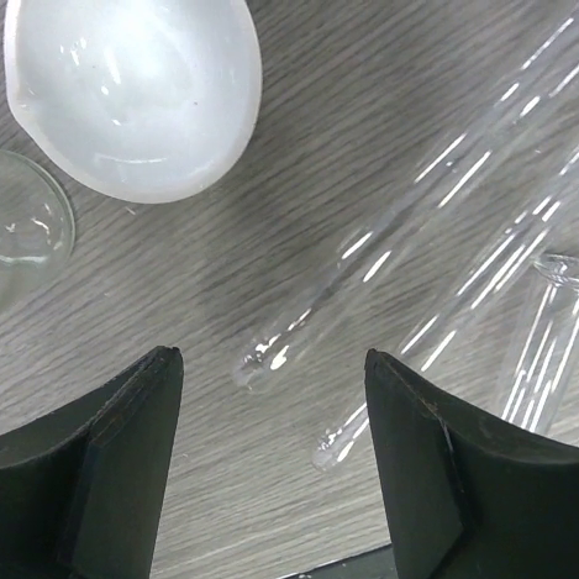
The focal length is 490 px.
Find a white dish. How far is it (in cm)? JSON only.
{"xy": [135, 93], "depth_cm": 12.6}
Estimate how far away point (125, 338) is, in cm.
17.9
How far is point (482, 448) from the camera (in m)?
0.072
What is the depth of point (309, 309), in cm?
16.6
